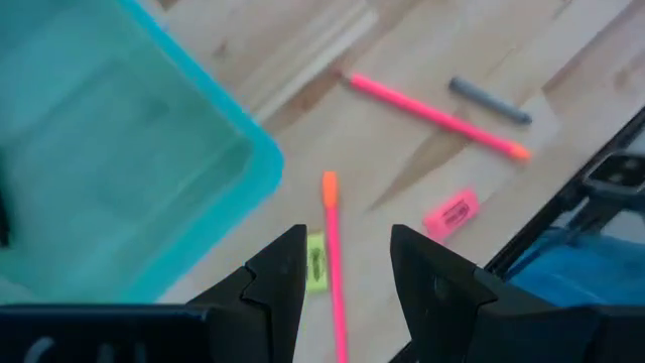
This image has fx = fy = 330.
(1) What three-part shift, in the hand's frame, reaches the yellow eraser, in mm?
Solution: Left by 16 millimeters; down by 88 millimeters; forward by 120 millimeters
